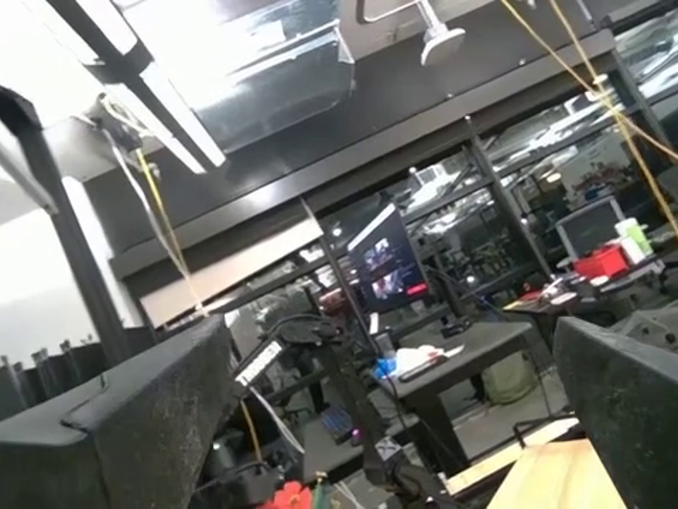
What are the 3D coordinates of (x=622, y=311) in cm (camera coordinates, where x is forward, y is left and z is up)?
(354.6, -227.2, -45.9)

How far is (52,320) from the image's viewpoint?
3269 millimetres

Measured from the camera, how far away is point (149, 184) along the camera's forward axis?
361.1 cm

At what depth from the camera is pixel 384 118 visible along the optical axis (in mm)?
3575

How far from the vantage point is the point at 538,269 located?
358.6 centimetres

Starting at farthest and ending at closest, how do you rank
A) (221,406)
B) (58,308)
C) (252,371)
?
(58,308) → (252,371) → (221,406)

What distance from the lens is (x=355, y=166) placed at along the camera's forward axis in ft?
11.644

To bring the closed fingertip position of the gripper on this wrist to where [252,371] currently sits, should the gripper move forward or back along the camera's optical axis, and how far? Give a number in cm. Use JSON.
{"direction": "forward", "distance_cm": 64.1}

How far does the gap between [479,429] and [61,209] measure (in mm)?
3227

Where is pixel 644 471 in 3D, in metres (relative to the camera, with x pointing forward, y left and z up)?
(0.076, -0.053, -0.038)

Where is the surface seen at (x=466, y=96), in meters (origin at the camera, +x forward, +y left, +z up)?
(3.566, -1.014, 1.243)

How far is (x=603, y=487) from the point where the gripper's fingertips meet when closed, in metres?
0.478

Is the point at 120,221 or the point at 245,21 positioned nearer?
the point at 245,21

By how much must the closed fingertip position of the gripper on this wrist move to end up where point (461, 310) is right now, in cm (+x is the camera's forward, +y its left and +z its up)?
(169.6, -47.4, -20.4)

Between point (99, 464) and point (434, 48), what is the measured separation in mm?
2845

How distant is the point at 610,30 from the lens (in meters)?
3.586

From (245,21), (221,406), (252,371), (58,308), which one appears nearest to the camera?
(221,406)

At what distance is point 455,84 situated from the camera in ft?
11.732

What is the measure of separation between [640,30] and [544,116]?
1171mm

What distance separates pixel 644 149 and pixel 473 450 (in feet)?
9.048

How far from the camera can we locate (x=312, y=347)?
0.827 m

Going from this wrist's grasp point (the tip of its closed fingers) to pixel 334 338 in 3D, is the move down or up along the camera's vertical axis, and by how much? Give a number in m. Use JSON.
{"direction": "down", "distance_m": 0.132}

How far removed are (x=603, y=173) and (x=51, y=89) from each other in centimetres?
414.8

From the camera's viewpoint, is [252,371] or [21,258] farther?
[21,258]

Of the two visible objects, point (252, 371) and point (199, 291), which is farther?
point (199, 291)

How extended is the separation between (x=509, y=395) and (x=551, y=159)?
192.2 cm

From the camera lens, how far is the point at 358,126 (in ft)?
11.738
